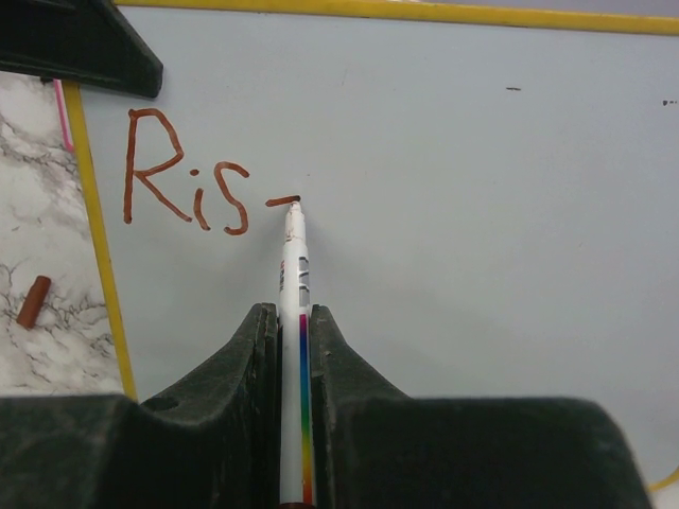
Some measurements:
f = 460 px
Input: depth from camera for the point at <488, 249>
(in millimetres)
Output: ~216 millimetres
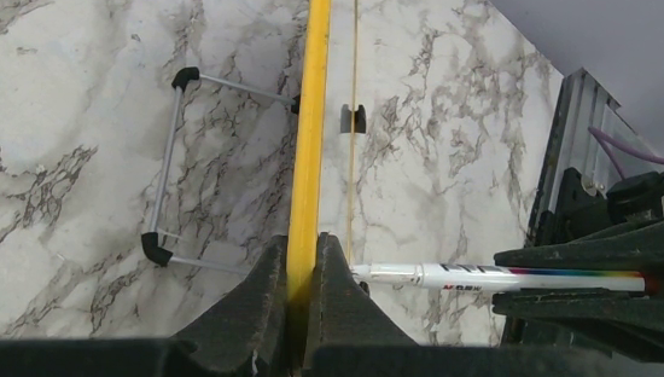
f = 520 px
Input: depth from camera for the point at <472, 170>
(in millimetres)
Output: ~566 millimetres
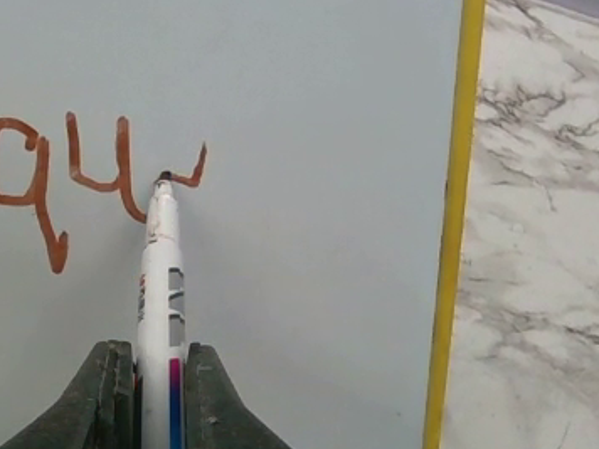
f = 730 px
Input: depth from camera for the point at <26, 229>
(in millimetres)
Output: ~182 millimetres
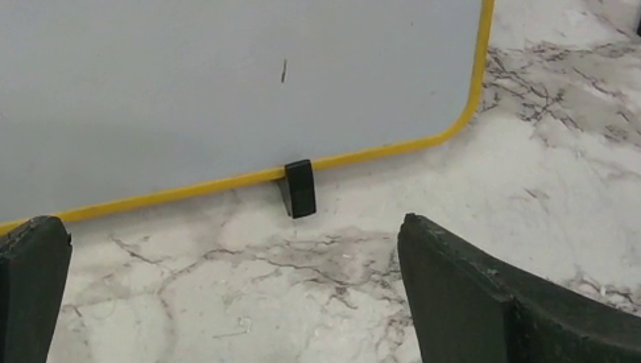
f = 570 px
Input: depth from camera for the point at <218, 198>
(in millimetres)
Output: ~303 millimetres
